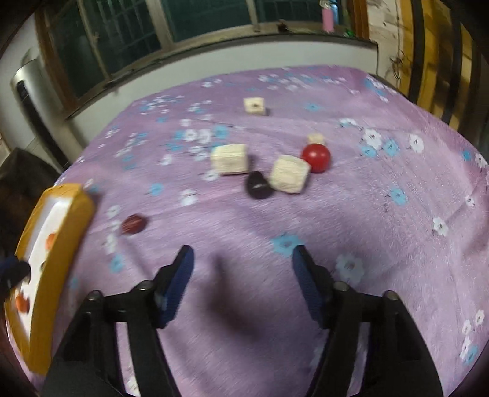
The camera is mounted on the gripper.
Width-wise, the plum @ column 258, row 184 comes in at 20 mm.
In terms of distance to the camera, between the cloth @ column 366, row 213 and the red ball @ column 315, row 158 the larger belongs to the red ball.
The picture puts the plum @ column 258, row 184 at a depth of 155 mm.
